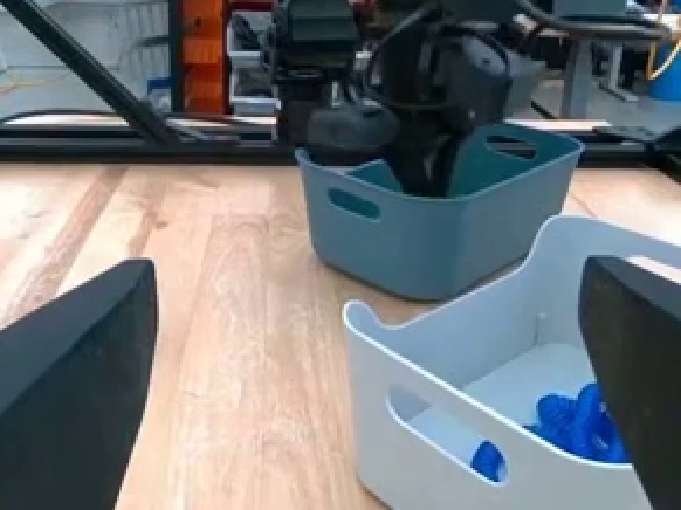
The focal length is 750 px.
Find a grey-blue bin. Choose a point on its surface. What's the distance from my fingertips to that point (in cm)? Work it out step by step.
Where the fingertips would meet: pixel (363, 285), depth ≈ 10.9 cm
Grey-blue bin: pixel (420, 246), depth ≈ 47.6 cm
Forward = object depth - fingertip depth = 47.6 - 10.9 = 36.7 cm
Right of the fingertips ≈ 7.2 cm
Down from the fingertips ≈ 3.8 cm
Distance = sqrt(forward^2 + right^2 + down^2) = sqrt(36.7^2 + 7.2^2 + 3.8^2) = 37.6 cm
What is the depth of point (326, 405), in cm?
38.8
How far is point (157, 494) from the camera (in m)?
0.327
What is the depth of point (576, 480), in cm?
24.0
